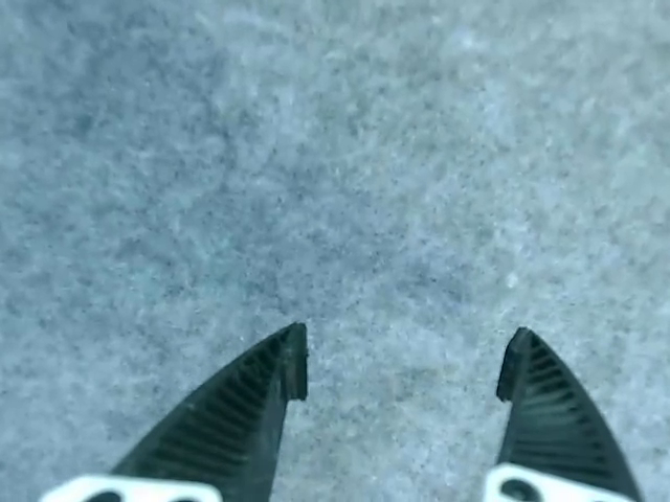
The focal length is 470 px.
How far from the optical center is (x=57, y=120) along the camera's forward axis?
129 millimetres

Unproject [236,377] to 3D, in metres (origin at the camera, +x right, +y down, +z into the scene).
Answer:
(-0.024, 0.027, 0.102)

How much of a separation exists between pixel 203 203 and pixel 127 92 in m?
0.04

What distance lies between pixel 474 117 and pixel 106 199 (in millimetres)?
104

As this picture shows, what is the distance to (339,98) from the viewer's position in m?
0.13

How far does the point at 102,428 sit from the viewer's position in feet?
0.44

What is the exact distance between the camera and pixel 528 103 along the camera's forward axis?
0.429ft

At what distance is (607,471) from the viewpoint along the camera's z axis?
0.08 m

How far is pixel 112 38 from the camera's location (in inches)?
5.02

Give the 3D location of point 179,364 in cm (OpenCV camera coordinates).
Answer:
(-4.8, 3.2, 13.4)

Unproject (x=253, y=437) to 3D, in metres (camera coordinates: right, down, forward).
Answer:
(-0.017, 0.034, 0.087)

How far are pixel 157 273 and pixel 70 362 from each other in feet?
0.12

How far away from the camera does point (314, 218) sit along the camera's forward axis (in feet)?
0.43

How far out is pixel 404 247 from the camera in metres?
0.13

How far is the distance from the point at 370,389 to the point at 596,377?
66 mm

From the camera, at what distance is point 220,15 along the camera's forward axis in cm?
12.7

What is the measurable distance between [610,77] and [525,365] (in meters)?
0.09
